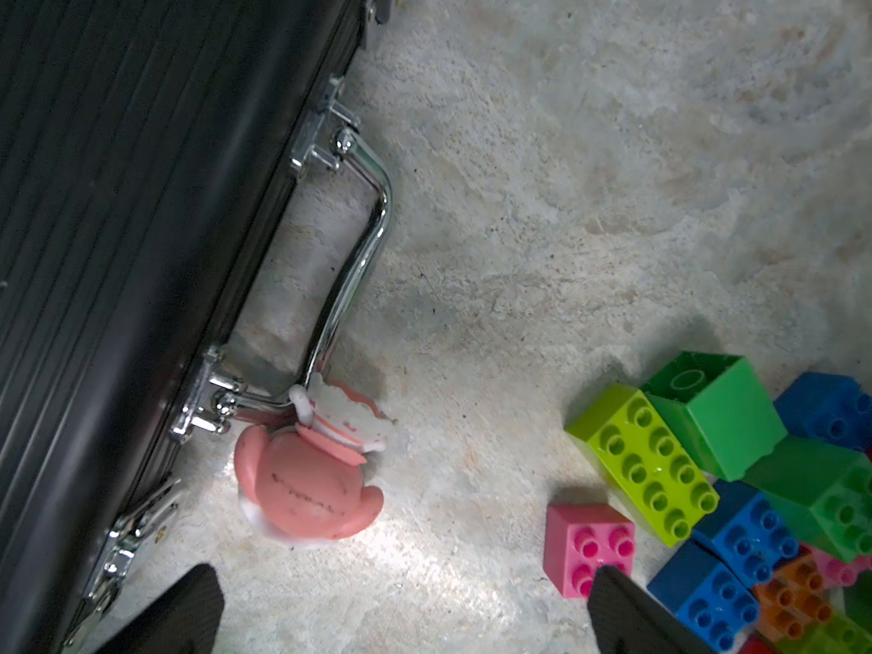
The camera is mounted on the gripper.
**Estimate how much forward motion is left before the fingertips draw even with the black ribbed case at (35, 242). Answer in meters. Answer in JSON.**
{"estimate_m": 0.035}

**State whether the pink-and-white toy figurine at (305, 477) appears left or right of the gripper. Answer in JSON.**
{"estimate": "left"}

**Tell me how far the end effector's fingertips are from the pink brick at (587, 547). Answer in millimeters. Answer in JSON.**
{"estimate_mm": 109}

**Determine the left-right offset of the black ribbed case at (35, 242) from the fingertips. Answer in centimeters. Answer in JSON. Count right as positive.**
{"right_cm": -9.1}

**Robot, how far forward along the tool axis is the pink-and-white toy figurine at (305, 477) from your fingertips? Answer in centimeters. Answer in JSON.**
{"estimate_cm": 4.1}

